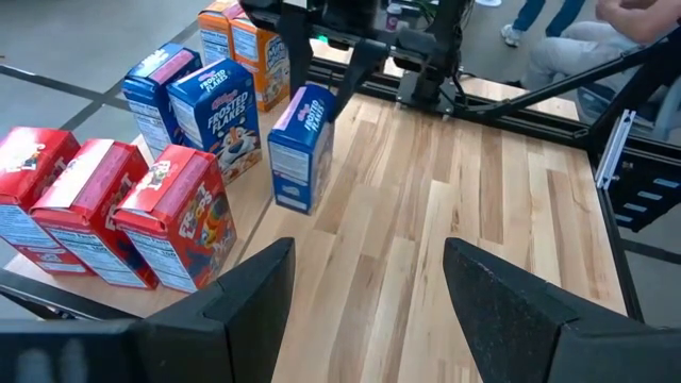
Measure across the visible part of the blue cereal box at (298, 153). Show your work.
Real size: about 13.3 cm
Endpoints: (292, 209), (307, 84)
Size in the image = sqrt((307 - 292)^2 + (209 - 84)^2) = 126 px
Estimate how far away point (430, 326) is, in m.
0.47
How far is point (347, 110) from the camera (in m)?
0.75
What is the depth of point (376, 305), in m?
0.48
